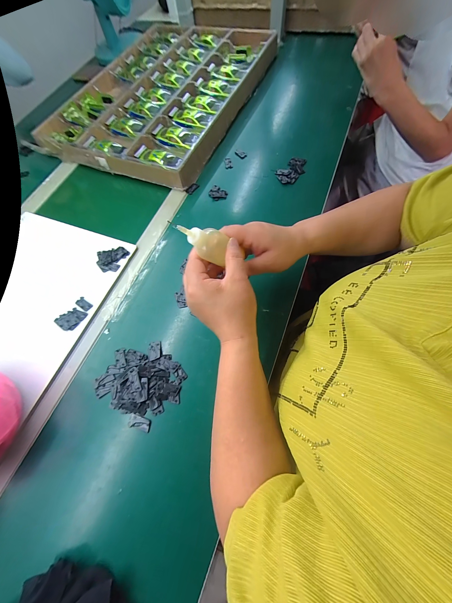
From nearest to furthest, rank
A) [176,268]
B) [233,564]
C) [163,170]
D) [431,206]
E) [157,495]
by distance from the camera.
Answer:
1. [233,564]
2. [431,206]
3. [157,495]
4. [176,268]
5. [163,170]

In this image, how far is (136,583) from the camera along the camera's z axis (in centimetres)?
25.8

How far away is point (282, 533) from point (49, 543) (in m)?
0.357

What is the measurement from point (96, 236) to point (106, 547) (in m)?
0.501

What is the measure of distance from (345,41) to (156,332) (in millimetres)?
1074

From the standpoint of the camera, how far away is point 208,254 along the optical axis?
0.272 m

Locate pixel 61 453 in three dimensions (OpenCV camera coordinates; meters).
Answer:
(-0.248, 0.229, 0.327)

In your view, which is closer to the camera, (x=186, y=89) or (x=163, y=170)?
(x=163, y=170)

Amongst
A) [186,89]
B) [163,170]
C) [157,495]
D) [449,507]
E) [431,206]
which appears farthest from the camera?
[186,89]

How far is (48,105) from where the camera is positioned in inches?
31.51

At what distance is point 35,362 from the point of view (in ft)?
1.197

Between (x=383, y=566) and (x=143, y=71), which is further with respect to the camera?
(x=143, y=71)

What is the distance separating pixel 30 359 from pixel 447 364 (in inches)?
20.93

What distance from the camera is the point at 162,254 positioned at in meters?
0.443

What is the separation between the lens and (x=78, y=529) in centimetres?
28.7

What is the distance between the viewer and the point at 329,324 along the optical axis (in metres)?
0.246

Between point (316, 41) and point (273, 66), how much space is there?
23.6cm

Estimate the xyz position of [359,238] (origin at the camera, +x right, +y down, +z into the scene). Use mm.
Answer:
(202, -96, 327)

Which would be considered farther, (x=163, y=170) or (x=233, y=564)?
(x=163, y=170)

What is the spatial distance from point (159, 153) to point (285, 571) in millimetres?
653

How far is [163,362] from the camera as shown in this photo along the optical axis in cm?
35.7

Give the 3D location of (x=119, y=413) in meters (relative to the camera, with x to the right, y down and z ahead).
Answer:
(-0.164, 0.172, 0.334)

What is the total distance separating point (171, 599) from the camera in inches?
9.76
